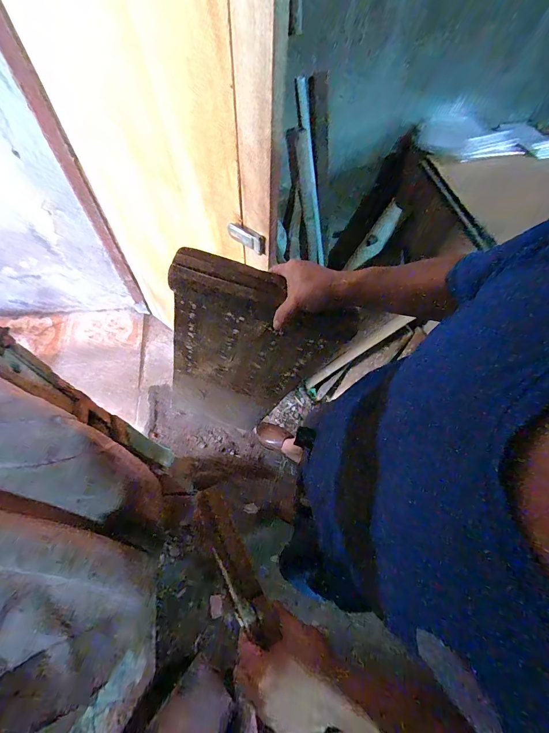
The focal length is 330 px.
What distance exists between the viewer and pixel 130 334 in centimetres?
179.8

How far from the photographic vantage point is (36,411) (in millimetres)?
440

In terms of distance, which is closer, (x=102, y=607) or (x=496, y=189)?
(x=102, y=607)

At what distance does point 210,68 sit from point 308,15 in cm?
52.2

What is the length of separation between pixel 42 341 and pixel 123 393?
0.561 m

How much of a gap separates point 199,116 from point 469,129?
1.188 m

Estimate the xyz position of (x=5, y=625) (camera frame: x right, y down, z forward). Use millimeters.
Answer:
(-365, 352, 445)

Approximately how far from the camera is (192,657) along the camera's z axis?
1.068 meters

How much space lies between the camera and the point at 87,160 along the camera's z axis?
1.049 m

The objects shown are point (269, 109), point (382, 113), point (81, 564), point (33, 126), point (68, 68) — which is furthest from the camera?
point (382, 113)

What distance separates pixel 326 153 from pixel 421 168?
39.8 cm

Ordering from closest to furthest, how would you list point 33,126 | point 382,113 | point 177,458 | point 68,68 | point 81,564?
point 81,564
point 68,68
point 33,126
point 382,113
point 177,458

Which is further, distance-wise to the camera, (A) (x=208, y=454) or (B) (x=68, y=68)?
(A) (x=208, y=454)

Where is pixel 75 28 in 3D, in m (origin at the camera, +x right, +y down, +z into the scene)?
(-0.402, -0.681, 0.661)

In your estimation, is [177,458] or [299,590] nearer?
[299,590]

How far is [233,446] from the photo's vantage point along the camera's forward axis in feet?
5.080

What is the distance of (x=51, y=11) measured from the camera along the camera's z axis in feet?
2.194

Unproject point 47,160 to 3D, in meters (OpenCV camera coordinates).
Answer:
(-0.775, -0.704, 1.119)

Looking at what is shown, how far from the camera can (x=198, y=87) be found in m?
0.555

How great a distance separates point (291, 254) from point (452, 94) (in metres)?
0.781

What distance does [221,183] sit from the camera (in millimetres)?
698

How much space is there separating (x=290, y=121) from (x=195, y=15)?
753mm

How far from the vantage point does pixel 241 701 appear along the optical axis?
0.989 m
